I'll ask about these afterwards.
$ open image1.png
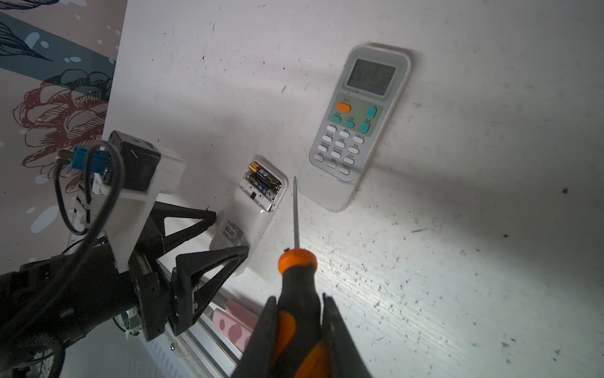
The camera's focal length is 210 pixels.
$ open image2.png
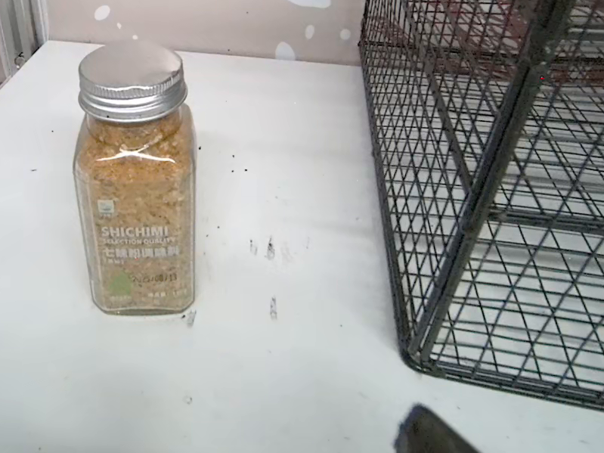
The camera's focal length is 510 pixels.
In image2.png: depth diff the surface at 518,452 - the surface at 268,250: -0.05 meters
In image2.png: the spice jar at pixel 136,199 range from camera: 0.20 meters
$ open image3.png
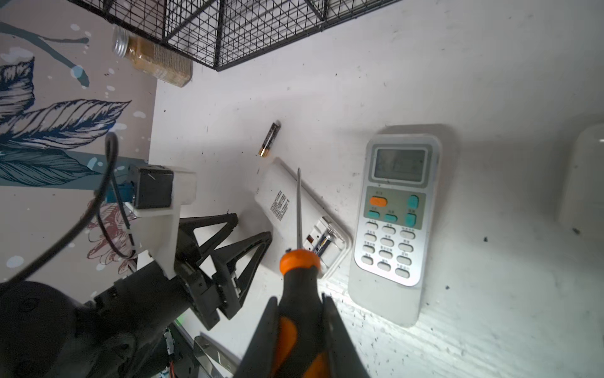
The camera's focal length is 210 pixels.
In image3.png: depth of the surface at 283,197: 0.23 meters
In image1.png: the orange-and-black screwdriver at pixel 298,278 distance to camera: 0.09 meters
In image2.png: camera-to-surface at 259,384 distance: 0.24 meters
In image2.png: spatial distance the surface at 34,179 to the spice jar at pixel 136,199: 0.15 meters
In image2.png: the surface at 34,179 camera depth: 0.30 meters
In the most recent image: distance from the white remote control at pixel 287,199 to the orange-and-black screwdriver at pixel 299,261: 0.14 meters
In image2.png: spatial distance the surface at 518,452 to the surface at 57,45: 0.43 meters
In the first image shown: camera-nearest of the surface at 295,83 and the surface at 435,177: the surface at 435,177
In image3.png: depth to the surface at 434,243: 0.16 meters
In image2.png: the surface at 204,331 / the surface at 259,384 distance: 0.03 meters
